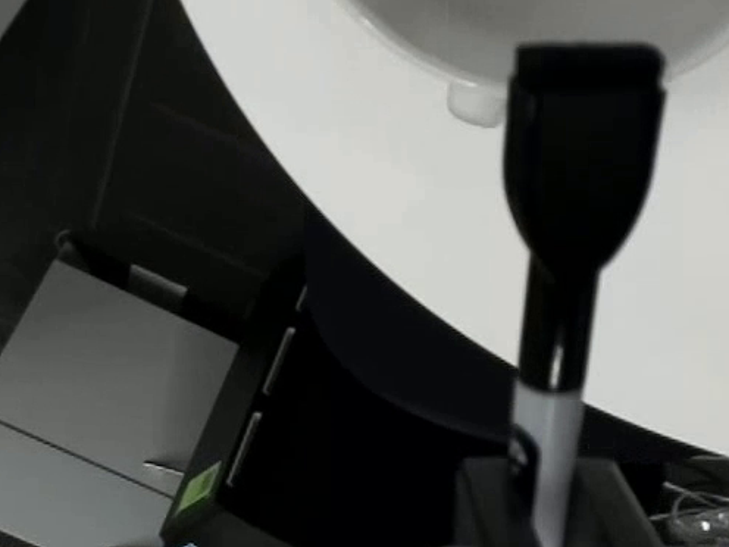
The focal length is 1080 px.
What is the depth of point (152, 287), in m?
1.89
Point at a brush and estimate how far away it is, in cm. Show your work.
Pixel: (560, 309)
Opposite edges: (531, 481), (593, 44)
Apparent span = sqrt((593 - 531)**2 + (481 - 44)**2) = 441 px
Actual span ~ 6.3 cm
Depth = focal length * actual span / apparent span = 1080 * 6.3 / 441 = 15.4 cm
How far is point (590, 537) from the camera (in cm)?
15.1
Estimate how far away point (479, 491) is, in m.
0.16
